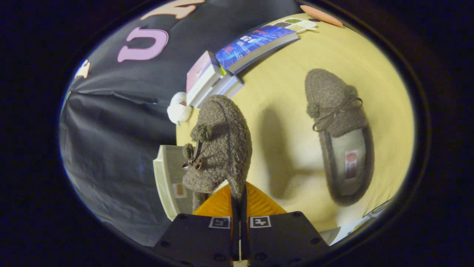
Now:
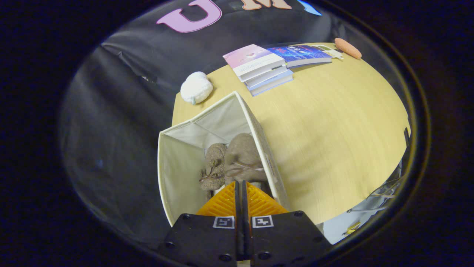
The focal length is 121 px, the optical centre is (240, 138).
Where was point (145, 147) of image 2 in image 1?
hidden
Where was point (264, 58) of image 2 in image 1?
[205, 74]
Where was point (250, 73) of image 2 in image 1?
[198, 96]
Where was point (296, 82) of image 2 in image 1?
[246, 87]
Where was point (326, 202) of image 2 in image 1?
hidden
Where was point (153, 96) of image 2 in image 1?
[159, 115]
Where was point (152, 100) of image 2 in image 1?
[159, 119]
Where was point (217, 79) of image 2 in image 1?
hidden
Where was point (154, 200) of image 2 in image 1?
hidden
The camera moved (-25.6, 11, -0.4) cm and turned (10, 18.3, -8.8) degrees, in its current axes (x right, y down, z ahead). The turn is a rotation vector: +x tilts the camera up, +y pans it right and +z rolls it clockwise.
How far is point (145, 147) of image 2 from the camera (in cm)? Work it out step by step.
In image 1: hidden, so can't triangulate
Depth ≈ 45.6 cm
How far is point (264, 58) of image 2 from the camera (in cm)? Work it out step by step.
In image 1: (205, 74)
Lens distortion: too large to triangulate
Depth ≈ 30.8 cm
